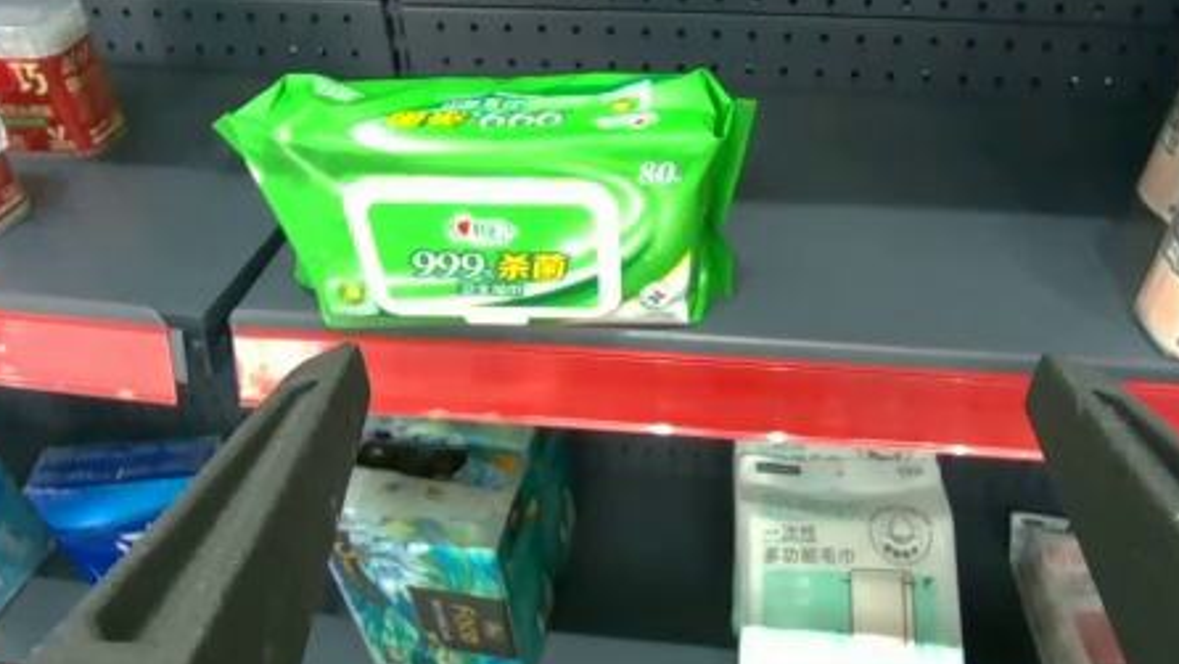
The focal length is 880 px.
What's the distance between the teal tissue box at pixel (442, 551) and the white pouch at pixel (855, 588)? Tell me briefly.
31.8 cm
will need to grip the green wipes pack at pixel (487, 194), how wide is it
Tell me briefly.
Around 10.6 cm across.
depth of the green wipes pack at pixel (487, 194)
Tell me briefly.
Somewhere near 34.7 cm.
